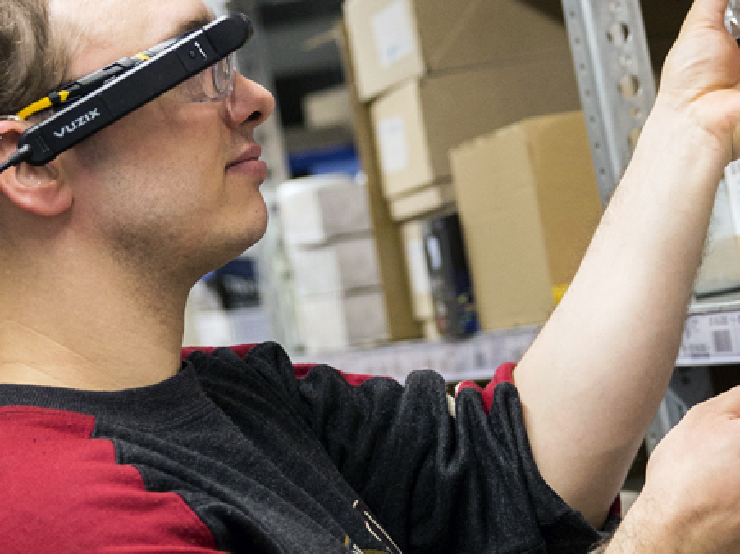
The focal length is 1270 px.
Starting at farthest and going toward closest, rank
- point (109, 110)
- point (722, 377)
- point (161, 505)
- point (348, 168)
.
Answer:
point (348, 168) > point (722, 377) > point (109, 110) > point (161, 505)

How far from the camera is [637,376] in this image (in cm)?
111

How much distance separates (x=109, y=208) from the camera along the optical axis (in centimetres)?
107

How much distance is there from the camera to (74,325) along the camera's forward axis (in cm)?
105

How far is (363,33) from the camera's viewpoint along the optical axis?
1.88m

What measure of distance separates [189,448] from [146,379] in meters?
0.11

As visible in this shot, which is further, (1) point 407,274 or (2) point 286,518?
(1) point 407,274

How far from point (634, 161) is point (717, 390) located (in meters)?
0.68

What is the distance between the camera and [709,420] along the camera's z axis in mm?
936

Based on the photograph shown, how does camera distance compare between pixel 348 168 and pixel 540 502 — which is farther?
pixel 348 168

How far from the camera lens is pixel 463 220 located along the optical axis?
1702 millimetres

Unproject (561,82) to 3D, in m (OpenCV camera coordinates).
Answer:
(0.27, -0.27, 1.81)

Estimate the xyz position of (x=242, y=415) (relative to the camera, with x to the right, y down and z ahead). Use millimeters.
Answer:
(-113, 123, 1119)

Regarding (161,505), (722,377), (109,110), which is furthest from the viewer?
(722,377)

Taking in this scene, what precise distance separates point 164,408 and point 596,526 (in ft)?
1.43

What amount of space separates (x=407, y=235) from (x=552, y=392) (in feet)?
2.59

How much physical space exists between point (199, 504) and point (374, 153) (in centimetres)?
111

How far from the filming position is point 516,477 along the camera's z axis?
1158 mm

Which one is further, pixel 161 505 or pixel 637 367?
pixel 637 367

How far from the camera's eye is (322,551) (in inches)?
37.8

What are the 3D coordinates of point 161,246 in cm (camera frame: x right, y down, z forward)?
(-18, -3, 108)

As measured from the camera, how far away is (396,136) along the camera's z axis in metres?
1.85

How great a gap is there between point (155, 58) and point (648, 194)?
0.43 meters
